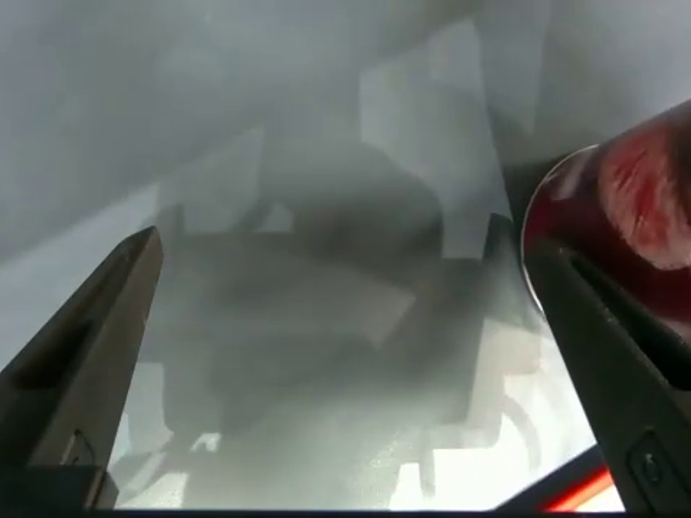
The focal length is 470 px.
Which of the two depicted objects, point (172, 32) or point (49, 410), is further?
point (172, 32)

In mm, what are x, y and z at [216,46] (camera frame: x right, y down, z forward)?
(-40, -67, 147)

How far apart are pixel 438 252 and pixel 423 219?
0.01 metres

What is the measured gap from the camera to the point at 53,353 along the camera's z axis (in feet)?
0.27

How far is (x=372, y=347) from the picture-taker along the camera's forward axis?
14.0 cm

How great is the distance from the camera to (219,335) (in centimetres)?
13.5

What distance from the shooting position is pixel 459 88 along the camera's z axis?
0.15 meters

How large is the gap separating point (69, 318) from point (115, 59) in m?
0.09

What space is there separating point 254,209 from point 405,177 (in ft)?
0.15

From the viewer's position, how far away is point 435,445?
14.2 cm

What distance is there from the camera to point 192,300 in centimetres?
13.6

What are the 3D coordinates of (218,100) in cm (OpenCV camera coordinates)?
(-3.9, -4.9, 14.5)

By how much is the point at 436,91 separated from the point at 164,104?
0.09 metres

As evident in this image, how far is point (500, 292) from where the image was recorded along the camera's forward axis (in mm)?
147

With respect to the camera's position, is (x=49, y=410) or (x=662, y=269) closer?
(x=49, y=410)

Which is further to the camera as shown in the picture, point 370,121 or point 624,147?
point 370,121

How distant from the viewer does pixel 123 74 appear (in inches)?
5.62

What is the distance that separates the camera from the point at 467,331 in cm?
14.4

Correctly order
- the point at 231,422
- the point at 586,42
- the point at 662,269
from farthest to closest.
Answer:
the point at 586,42 → the point at 231,422 → the point at 662,269

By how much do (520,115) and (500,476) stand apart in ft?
0.37

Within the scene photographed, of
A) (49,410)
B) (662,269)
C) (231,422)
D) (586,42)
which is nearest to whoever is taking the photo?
(49,410)

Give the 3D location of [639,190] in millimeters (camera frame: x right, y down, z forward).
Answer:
(60, -14, 101)

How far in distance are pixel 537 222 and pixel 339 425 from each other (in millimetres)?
83
